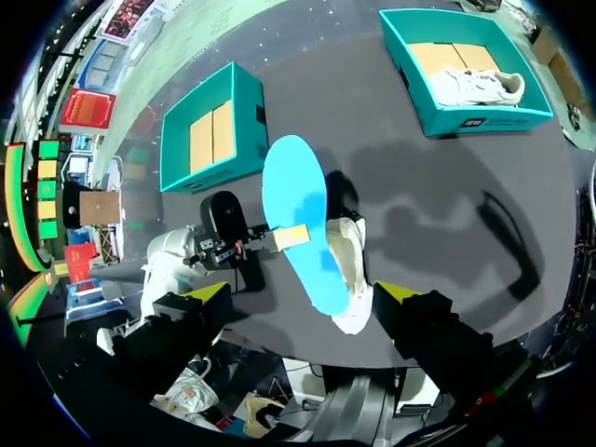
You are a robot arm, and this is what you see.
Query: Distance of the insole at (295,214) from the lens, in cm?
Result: 24.6
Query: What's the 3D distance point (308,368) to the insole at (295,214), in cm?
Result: 92.7
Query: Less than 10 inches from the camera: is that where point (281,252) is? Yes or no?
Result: no
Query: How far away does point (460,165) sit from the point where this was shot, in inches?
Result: 13.0
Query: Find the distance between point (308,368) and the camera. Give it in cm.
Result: 76.5
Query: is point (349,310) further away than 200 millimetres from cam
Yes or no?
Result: yes
